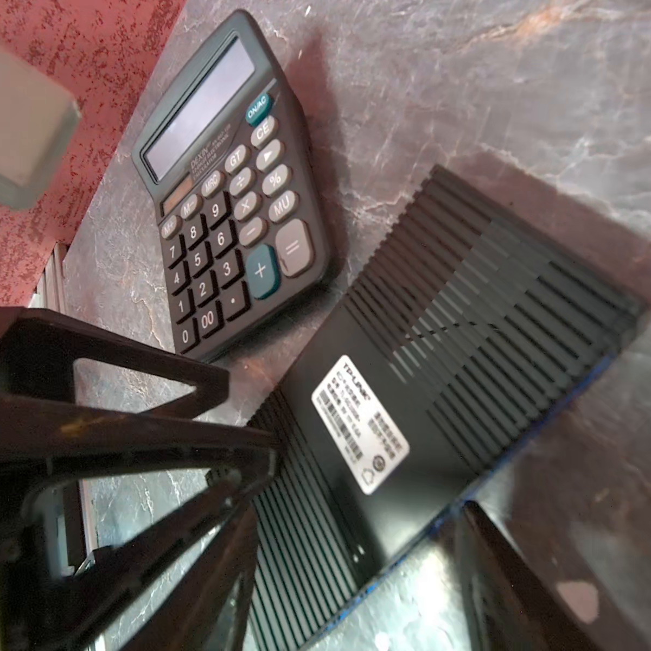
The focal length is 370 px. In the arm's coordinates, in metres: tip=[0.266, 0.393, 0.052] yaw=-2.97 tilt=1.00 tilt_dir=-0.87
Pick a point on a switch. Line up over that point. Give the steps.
Switch: pixel (484, 360)
Going straight down, the gripper lands at: (369, 519)
Error right in the picture ~ 0.037 m
Error up in the picture ~ 0.037 m
Picture right, in the arm's axes = (cos(yaw), sin(yaw)) = (cos(-2.97), sin(-2.97)) = (-0.985, -0.171)
Picture up, in the arm's axes = (-sin(yaw), cos(yaw)) = (0.171, -0.985)
Move = error right * picture right + error up * picture up = 0.037 * (-0.985, -0.171) + 0.037 * (0.171, -0.985) = (-0.030, -0.043) m
Goal = tip + move = (0.266, 0.393) + (-0.030, -0.043) = (0.236, 0.350) m
Distance to move = sqrt((-0.030)**2 + (-0.043)**2) = 0.052 m
Lined up to begin with (within 0.02 m)? 0.052 >= 0.02, so no
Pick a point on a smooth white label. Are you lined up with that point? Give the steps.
Smooth white label: pixel (360, 422)
Going straight down, the gripper lands at: (369, 519)
Error right in the picture ~ -0.002 m
Error up in the picture ~ 0.025 m
Picture right, in the arm's axes = (cos(yaw), sin(yaw)) = (cos(-2.97), sin(-2.97)) = (-0.985, -0.171)
Picture up, in the arm's axes = (-sin(yaw), cos(yaw)) = (0.171, -0.985)
Move = error right * picture right + error up * picture up = -0.002 * (-0.985, -0.171) + 0.025 * (0.171, -0.985) = (0.006, -0.024) m
Goal = tip + move = (0.266, 0.393) + (0.006, -0.024) = (0.272, 0.369) m
Distance to move = sqrt(0.006**2 + (-0.024)**2) = 0.025 m
Lined up (within 0.02 m)? 0.025 >= 0.02, so no
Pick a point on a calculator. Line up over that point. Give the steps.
Calculator: pixel (232, 186)
Going straight down, the gripper lands at: (369, 519)
Error right in the picture ~ -0.078 m
Error up in the picture ~ 0.139 m
Picture right, in the arm's axes = (cos(yaw), sin(yaw)) = (cos(-2.97), sin(-2.97)) = (-0.985, -0.171)
Picture up, in the arm's axes = (-sin(yaw), cos(yaw)) = (0.171, -0.985)
Move = error right * picture right + error up * picture up = -0.078 * (-0.985, -0.171) + 0.139 * (0.171, -0.985) = (0.101, -0.124) m
Goal = tip + move = (0.266, 0.393) + (0.101, -0.124) = (0.367, 0.269) m
Distance to move = sqrt(0.101**2 + (-0.124)**2) = 0.160 m
Lined up to begin with (within 0.02 m)? 0.160 >= 0.02, so no
